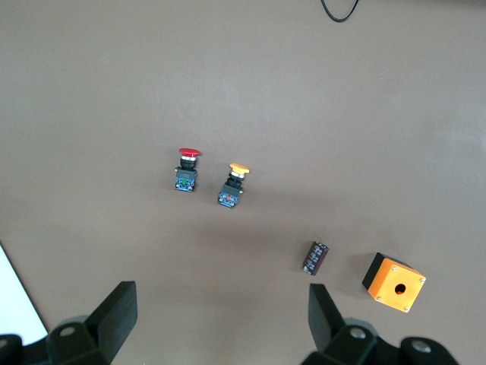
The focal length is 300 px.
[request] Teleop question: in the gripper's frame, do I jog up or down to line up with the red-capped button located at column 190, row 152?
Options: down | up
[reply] up
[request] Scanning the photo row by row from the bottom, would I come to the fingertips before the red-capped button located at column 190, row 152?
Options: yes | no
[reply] yes
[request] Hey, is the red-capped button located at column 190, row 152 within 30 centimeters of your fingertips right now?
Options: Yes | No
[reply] No
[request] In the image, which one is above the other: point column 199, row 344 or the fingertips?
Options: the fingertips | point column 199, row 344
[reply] the fingertips
